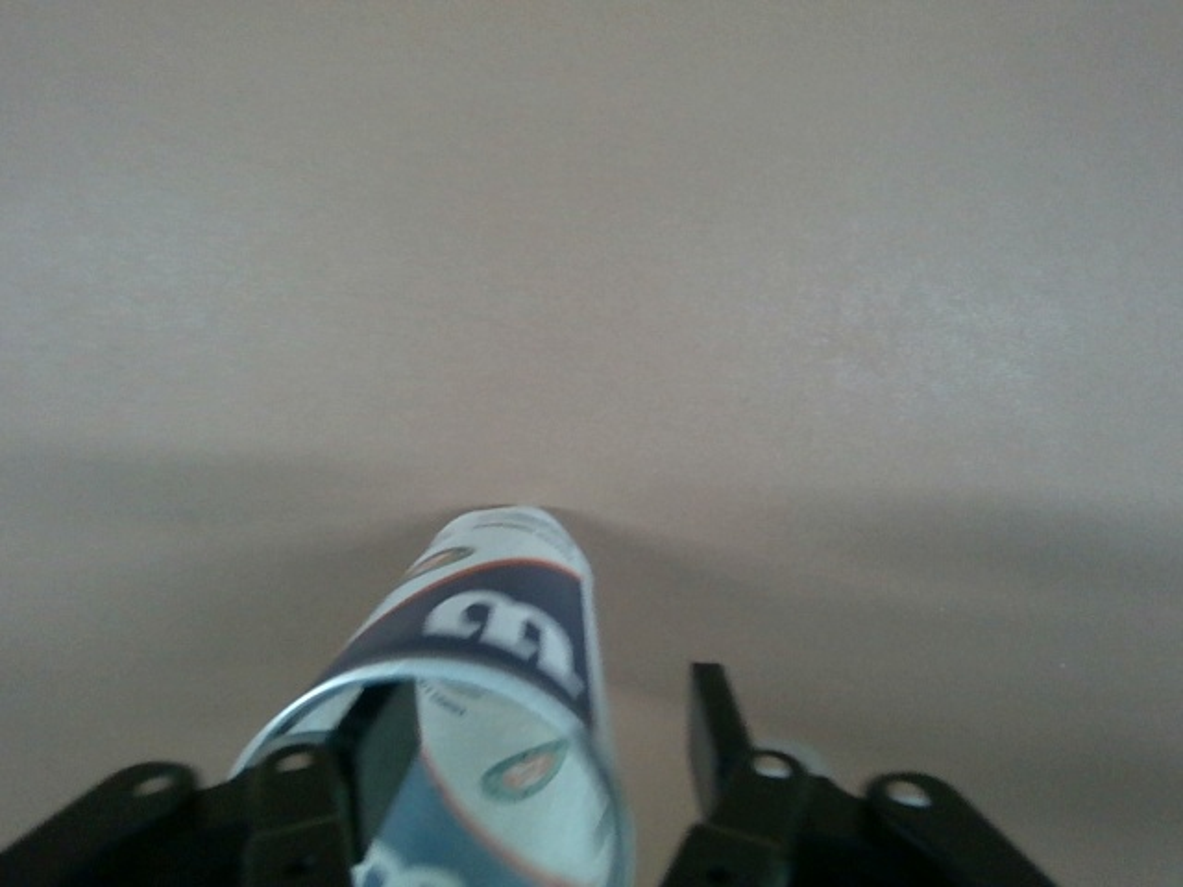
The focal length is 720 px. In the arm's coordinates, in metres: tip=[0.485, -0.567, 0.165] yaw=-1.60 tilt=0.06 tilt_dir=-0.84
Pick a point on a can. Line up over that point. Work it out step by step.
Can: pixel (492, 619)
Where the gripper would land: (560, 566)
Offset right in the picture ≈ -0.013 m
Offset up in the picture ≈ 0.025 m (as if seen from straight overhead; perspective puts the point's pixel below the landing spot)
Picture right, in the arm's axes = (cos(yaw), sin(yaw)) = (cos(-1.60), sin(-1.60)) = (-0.029, -1.000)
Picture up, in the arm's axes = (-sin(yaw), cos(yaw)) = (1.000, -0.029)
Move = offset right × picture right + offset up × picture up = -0.013 × (-0.029, -1.000) + 0.025 × (1.000, -0.029) = (0.025, 0.012) m
Target = tip + move = (0.485, -0.567) + (0.025, 0.012) = (0.510, -0.555) m
Distance to move = √(0.025² + 0.012²) = 0.028 m
Already lined up (within 0.02 m)? 0.028 ≥ 0.02, so no
